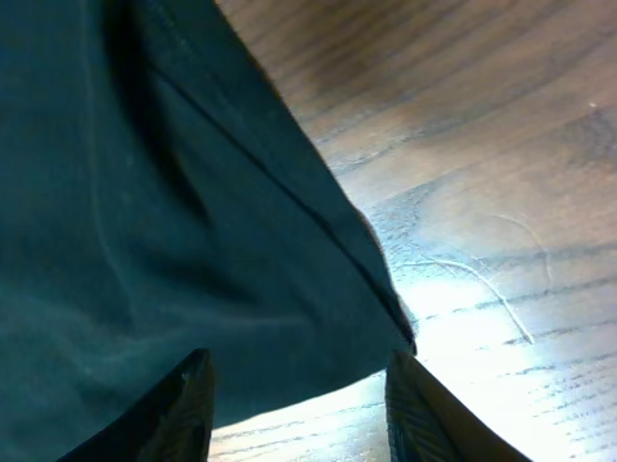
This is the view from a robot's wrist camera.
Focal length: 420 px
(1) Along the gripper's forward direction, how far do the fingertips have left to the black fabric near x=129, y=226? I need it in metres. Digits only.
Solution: 0.09
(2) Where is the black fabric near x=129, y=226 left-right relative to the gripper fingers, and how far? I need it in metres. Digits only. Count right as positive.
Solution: -0.07
